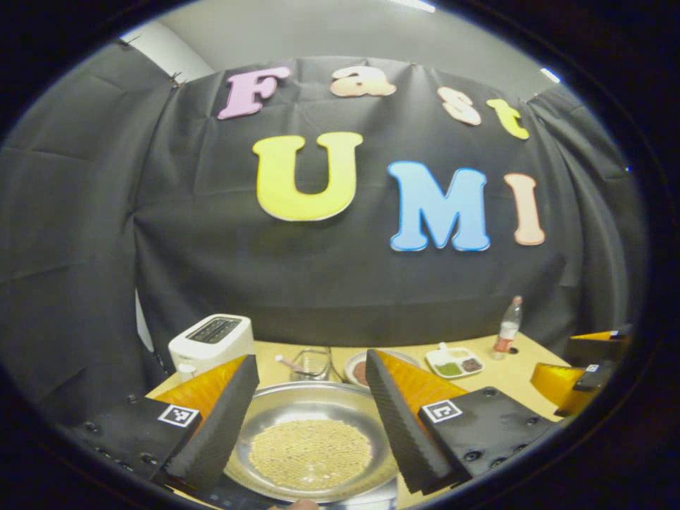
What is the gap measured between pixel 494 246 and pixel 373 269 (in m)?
0.493

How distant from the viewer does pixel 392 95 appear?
2.251 feet

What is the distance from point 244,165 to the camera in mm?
668

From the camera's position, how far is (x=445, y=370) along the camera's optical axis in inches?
21.07

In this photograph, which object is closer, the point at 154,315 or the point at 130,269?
the point at 130,269

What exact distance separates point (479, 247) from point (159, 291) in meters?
1.230

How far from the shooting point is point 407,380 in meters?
0.101

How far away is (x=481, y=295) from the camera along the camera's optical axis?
2.354 feet

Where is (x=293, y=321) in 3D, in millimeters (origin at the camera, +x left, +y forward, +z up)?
(151, 719, -256)

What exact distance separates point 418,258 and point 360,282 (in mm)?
212

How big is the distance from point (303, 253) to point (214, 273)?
0.320 m

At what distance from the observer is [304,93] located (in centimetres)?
69.4

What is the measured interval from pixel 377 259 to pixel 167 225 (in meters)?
0.760

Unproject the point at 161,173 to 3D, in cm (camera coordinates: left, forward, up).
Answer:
(68.5, 63.4, 37.7)

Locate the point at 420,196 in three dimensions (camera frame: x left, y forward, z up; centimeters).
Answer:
(-27.3, 70.1, 21.8)

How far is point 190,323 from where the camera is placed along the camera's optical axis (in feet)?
2.280

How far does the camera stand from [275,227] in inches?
26.87

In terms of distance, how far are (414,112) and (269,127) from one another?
1.847 feet

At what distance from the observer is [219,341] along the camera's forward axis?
0.409 m

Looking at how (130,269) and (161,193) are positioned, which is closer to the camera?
(130,269)
